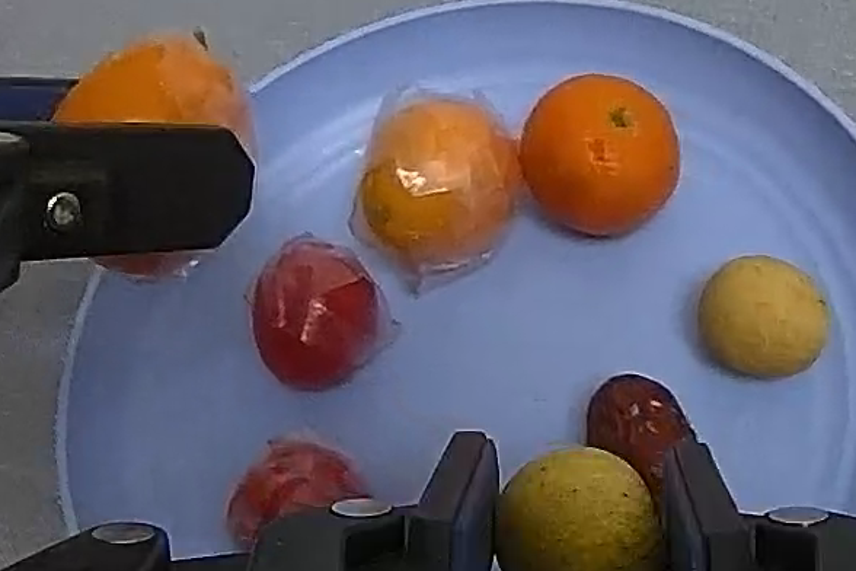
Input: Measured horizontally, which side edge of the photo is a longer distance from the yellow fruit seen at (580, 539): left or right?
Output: left
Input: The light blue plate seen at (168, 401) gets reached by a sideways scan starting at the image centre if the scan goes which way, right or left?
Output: left
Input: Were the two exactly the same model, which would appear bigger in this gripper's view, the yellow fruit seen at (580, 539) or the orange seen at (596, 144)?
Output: the yellow fruit
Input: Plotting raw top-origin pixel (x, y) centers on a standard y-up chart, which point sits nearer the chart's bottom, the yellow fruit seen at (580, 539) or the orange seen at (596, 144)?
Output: the orange
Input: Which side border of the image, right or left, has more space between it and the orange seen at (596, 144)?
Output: left
